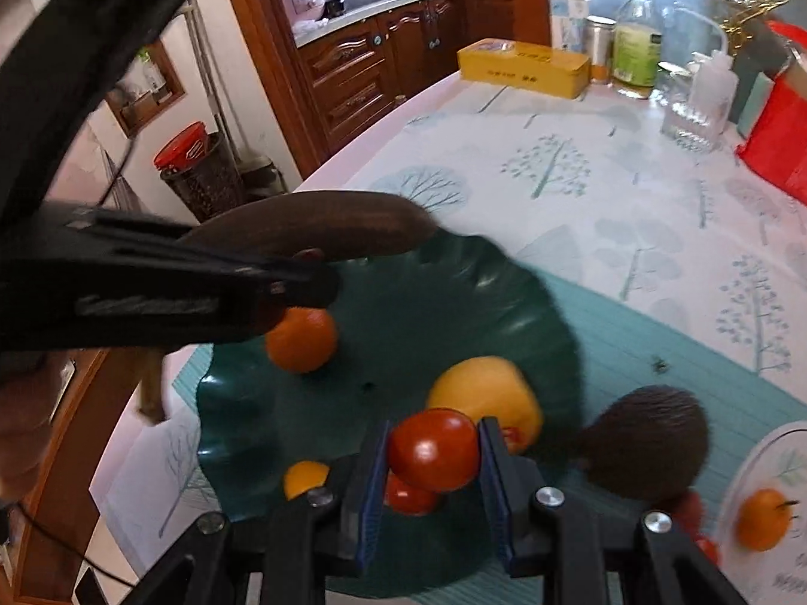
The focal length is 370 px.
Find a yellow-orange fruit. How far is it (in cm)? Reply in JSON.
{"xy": [492, 391], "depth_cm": 16.3}
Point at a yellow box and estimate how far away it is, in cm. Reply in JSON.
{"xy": [520, 67], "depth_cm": 40.2}
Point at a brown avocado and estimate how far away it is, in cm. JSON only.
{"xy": [641, 443], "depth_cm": 14.1}
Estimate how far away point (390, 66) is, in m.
1.263
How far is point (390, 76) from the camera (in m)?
1.292
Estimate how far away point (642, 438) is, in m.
0.141
